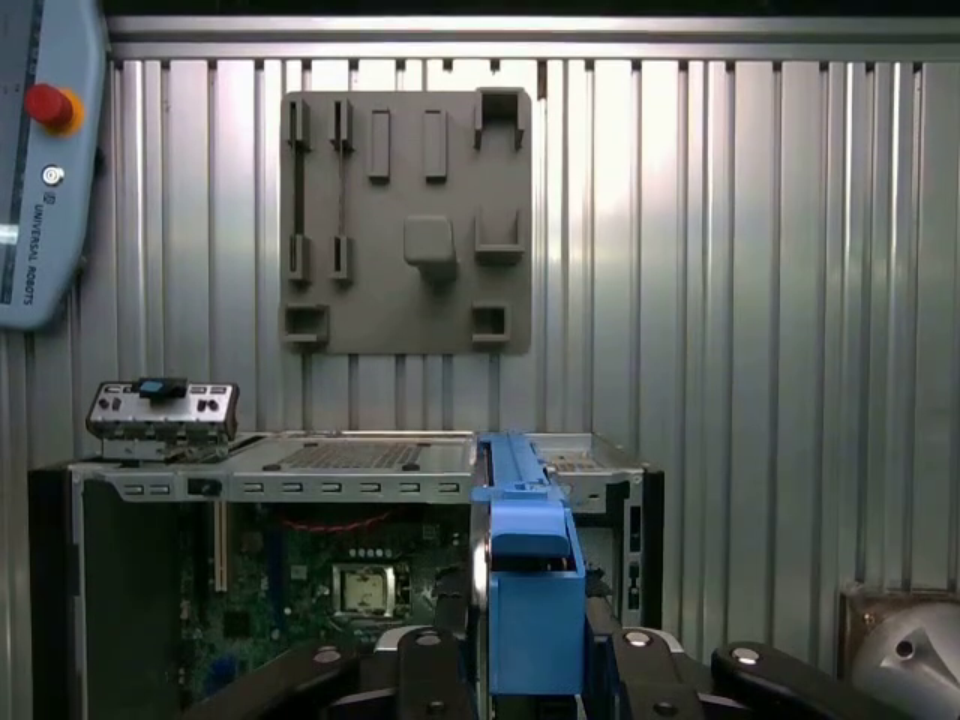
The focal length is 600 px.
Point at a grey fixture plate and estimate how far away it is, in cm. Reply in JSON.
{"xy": [381, 213], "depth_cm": 49.1}
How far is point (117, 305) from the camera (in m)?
0.50
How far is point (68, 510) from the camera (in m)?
0.34
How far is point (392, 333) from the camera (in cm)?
49.6
